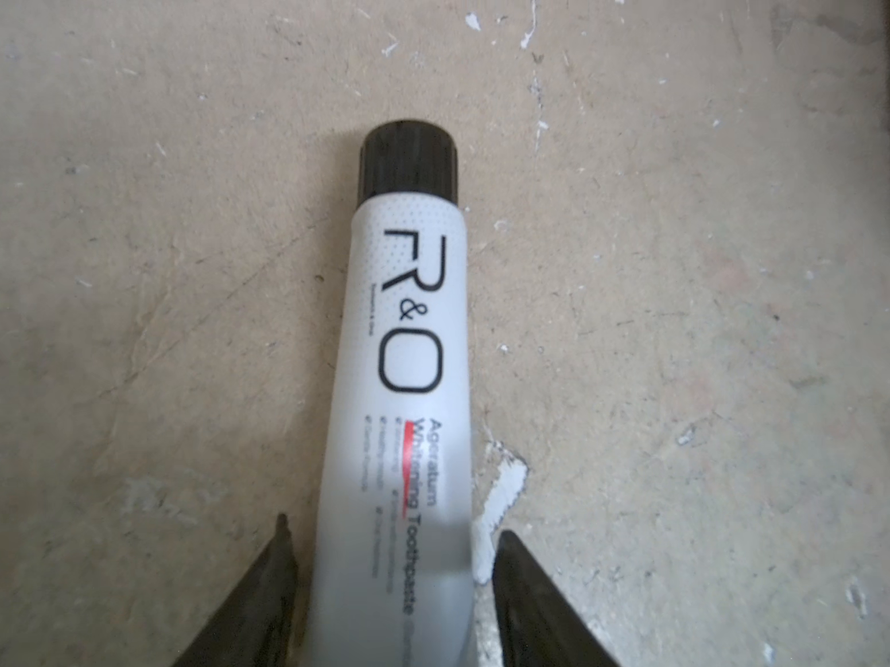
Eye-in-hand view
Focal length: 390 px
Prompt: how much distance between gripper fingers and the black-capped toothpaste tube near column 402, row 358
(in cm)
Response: 4.7 cm from the fingertips.

